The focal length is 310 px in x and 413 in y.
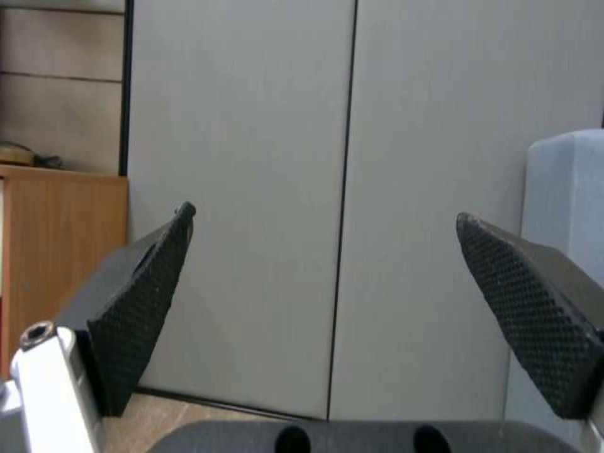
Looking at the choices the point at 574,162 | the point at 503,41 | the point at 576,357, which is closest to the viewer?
the point at 576,357

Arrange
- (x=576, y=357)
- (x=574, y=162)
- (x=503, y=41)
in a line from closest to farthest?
(x=576, y=357) → (x=574, y=162) → (x=503, y=41)

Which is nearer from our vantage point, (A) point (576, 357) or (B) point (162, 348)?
(A) point (576, 357)

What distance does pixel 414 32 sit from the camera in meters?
0.688

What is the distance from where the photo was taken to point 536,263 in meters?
0.085

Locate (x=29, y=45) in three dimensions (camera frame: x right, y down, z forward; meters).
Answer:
(-0.710, -0.358, 0.785)

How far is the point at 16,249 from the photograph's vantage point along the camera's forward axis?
0.503m

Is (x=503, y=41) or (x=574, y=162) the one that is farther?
(x=503, y=41)

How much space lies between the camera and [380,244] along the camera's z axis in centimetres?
72.7

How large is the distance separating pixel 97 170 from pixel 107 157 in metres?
0.041

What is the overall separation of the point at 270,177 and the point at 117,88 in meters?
0.432

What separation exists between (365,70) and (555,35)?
0.412 metres

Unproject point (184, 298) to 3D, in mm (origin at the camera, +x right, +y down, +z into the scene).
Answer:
(-306, 136, 790)

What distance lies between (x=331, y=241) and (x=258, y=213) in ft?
0.611

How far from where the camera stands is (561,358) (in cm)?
7.4

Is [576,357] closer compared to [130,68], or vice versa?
[576,357]

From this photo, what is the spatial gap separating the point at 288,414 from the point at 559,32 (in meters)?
0.913

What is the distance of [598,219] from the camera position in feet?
1.675

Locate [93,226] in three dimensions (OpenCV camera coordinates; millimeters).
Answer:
(-462, -3, 670)

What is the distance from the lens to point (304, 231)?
74.6 cm

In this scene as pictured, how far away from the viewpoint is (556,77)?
2.167ft

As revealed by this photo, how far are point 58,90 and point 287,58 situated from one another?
0.603 m

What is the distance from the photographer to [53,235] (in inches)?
22.46
